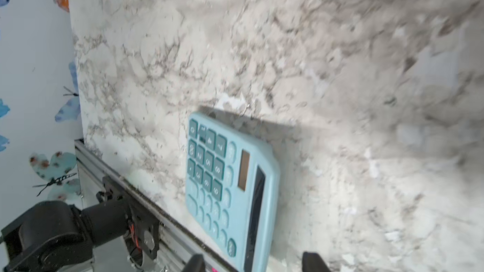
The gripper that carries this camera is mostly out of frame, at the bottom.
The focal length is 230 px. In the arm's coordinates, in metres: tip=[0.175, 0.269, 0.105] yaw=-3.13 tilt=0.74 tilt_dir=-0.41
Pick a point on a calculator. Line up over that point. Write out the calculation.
Calculator: pixel (231, 163)
Going straight down, the gripper lands at: (338, 189)
Offset right in the picture ≈ -0.085 m
Offset up in the picture ≈ 0.008 m
Picture right, in the arm's axes = (cos(yaw), sin(yaw)) = (cos(-3.13), sin(-3.13)) = (-1.000, -0.012)
Picture up, in the arm's axes = (-sin(yaw), cos(yaw)) = (0.012, -1.000)
Move = offset right * picture right + offset up * picture up = -0.085 * (-1.000, -0.012) + 0.008 * (0.012, -1.000) = (0.085, -0.007) m
Target = tip + move = (0.175, 0.269) + (0.085, -0.007) = (0.260, 0.262) m
Distance to move = sqrt(0.085^2 + (-0.007)^2) = 0.085 m
Already lined up (within 0.02 m)? 0.085 >= 0.02, so no
